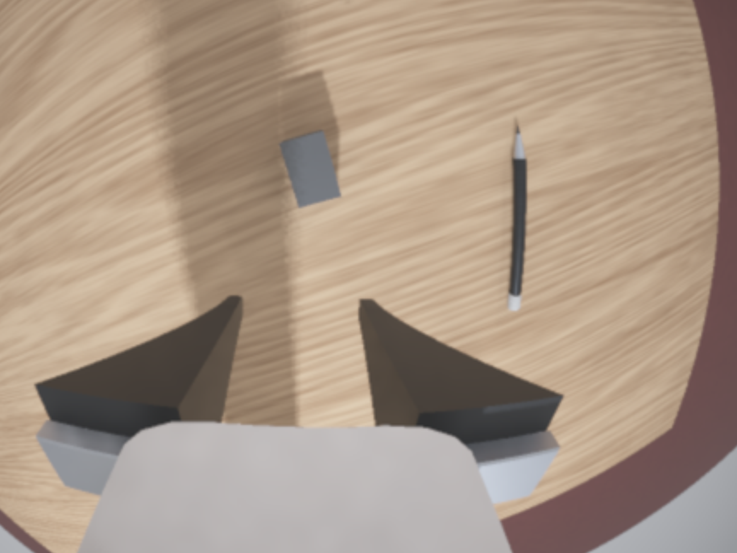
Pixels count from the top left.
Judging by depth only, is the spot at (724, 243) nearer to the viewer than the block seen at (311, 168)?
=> No.
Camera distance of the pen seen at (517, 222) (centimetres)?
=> The depth is 24.7 centimetres.
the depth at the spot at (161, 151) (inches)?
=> Its depth is about 8.0 inches.
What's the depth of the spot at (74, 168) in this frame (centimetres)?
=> About 19.5 centimetres from the camera.
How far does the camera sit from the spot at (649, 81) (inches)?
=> Approximately 8.8 inches.
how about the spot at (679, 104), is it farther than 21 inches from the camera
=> No.
